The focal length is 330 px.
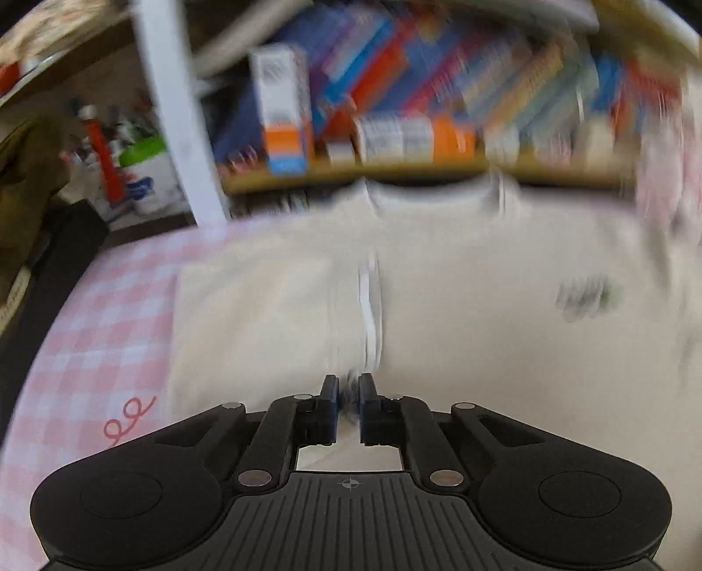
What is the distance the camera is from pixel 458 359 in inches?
7.90

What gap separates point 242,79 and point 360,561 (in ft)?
1.477

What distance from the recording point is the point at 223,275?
0.867 ft

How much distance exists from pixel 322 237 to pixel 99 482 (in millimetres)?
285

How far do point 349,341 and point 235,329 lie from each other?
0.079m

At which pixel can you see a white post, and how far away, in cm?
(176, 114), 26.5 cm

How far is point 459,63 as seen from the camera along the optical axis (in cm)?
32.3

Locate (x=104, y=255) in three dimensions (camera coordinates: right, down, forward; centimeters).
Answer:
(-33.1, -6.3, 34.6)

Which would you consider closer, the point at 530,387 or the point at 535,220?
the point at 530,387

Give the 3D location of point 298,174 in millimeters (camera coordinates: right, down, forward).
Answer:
(-61, -146, 350)

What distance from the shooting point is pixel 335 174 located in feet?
1.185

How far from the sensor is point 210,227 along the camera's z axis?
349mm

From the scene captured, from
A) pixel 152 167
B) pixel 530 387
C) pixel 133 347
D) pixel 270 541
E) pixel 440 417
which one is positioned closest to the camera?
pixel 270 541

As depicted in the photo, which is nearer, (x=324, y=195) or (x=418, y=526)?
(x=418, y=526)

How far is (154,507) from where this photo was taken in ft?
0.147

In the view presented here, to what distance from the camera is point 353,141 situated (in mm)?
365

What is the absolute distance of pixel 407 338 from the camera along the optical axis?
216 millimetres

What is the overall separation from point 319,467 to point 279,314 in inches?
4.29
